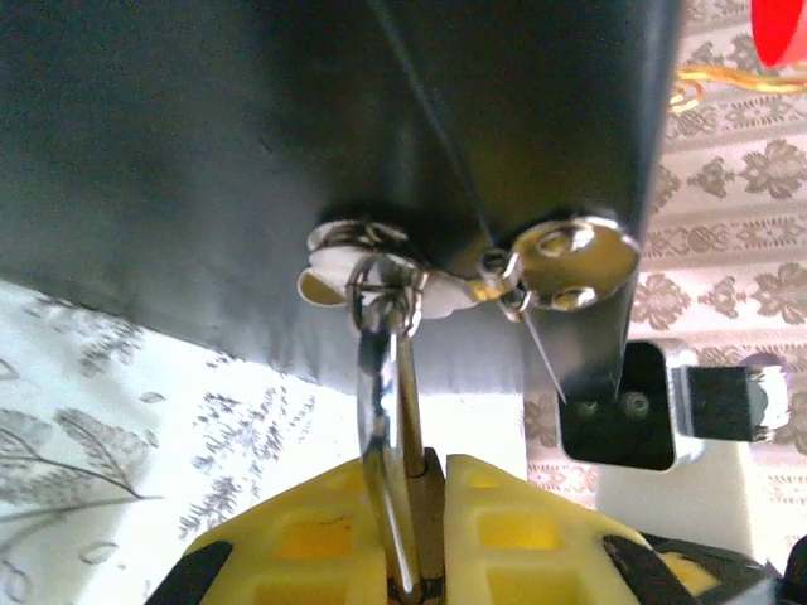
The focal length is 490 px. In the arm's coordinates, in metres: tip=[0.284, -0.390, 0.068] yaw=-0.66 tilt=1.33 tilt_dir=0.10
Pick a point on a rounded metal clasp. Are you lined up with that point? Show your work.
Rounded metal clasp: pixel (359, 252)
Going straight down, the gripper lands at: (210, 479)
Gap right in the picture ≈ -0.042 m (as if seen from straight overhead; perspective puts the point's pixel right of the landing spot)
Gap up in the picture ≈ 0.031 m
Picture right, in the arm's axes = (cos(yaw), sin(yaw)) = (cos(-0.66), sin(-0.66)) = (0.790, -0.613)
Picture up, in the arm's axes = (-sin(yaw), cos(yaw)) = (0.613, 0.790)
Move = gap right × picture right + gap up × picture up = -0.042 × (0.790, -0.613) + 0.031 × (0.613, 0.790) = (-0.014, 0.050) m
New position = tip + move = (0.284, -0.390) + (-0.014, 0.050) = (0.270, -0.340) m
Length of the move = √((-0.014)² + 0.050²) = 0.052 m
Lined up (within 0.02 m)? 0.052 ≥ 0.02, so no
